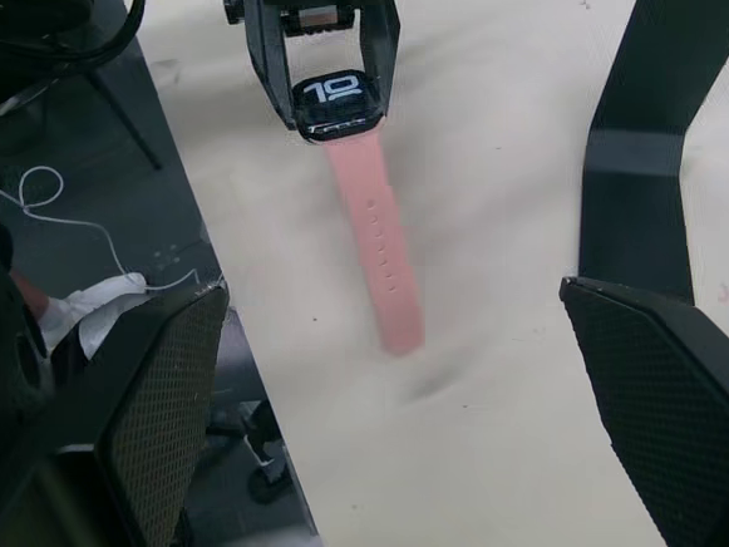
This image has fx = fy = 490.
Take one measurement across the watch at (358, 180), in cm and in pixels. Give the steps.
Real span ≈ 14.4 cm
Opposite edges: (326, 75), (411, 350)
Span in pixels = √((411 - 326)² + (350 - 75)²) = 288 px
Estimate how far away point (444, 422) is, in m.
0.239
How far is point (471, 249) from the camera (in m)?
0.282
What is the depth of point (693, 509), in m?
0.066
